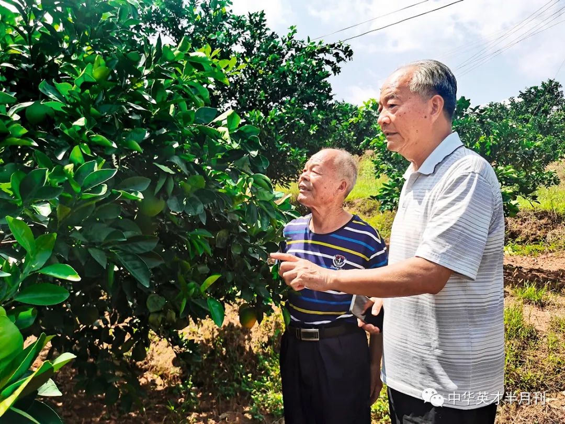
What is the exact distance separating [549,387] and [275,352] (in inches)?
78.6

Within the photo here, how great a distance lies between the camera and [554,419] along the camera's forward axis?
2801 mm

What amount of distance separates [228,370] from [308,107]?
5.49 meters

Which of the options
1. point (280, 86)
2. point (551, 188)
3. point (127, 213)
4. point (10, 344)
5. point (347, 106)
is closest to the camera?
point (10, 344)

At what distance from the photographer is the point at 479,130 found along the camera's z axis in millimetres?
6262

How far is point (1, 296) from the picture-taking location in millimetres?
787

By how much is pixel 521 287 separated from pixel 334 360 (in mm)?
4126

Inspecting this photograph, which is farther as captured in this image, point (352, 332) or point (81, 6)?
point (352, 332)

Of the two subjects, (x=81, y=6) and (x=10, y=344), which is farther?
(x=81, y=6)

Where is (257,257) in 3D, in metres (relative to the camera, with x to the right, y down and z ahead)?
(-0.09, 0.16, 1.55)

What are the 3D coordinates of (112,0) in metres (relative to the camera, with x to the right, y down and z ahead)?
(-0.58, -0.72, 1.49)

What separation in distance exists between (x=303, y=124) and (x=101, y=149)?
21.0 ft

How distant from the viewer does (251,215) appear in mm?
1428

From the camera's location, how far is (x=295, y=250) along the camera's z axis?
1997mm

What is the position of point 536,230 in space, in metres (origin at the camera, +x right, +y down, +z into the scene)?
(4.32, 0.31, 7.42)

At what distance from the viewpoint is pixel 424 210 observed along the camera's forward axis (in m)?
1.47

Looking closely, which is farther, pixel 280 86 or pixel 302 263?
pixel 280 86

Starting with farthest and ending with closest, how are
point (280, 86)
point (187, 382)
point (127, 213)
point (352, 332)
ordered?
point (280, 86)
point (187, 382)
point (352, 332)
point (127, 213)

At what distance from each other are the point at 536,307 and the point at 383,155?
3.46 metres

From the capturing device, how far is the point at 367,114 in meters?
10.3

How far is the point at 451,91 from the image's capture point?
1499 mm

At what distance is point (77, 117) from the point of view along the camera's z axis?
129 centimetres

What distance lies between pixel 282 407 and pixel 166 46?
2.39 metres
